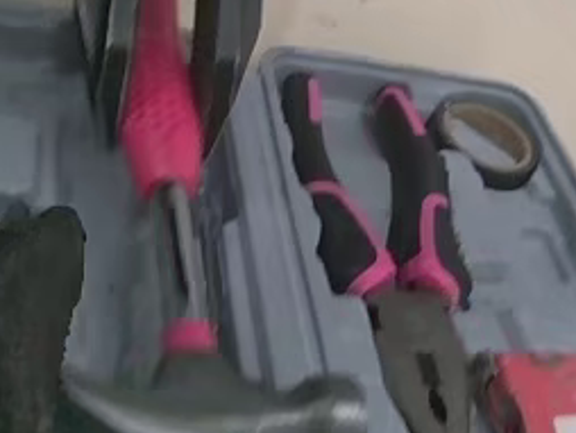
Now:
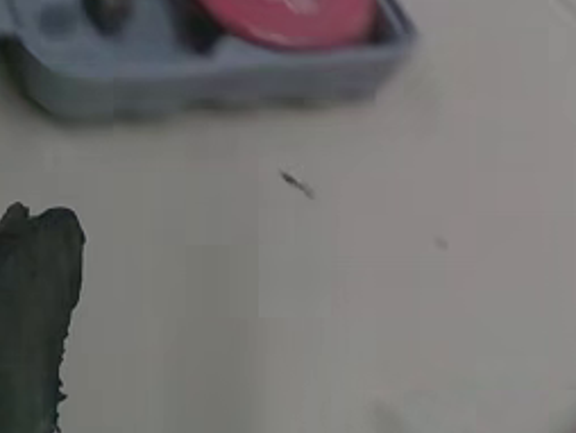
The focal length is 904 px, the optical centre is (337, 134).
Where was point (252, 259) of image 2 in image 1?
out of view
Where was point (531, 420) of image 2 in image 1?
out of view
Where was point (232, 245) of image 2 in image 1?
out of view
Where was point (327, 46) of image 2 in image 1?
out of view
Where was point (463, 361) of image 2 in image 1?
out of view
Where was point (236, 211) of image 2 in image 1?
out of view
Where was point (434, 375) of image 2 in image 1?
out of view
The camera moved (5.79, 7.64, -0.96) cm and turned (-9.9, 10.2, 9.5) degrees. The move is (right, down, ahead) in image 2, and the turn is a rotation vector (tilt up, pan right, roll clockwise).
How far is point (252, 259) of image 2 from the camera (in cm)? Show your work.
Match in image 1: out of view, so can't triangulate
Depth by eye ≈ 22.5 cm
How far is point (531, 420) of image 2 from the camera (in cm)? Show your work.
Match in image 1: out of view, so can't triangulate
Depth by eye ≈ 21.9 cm
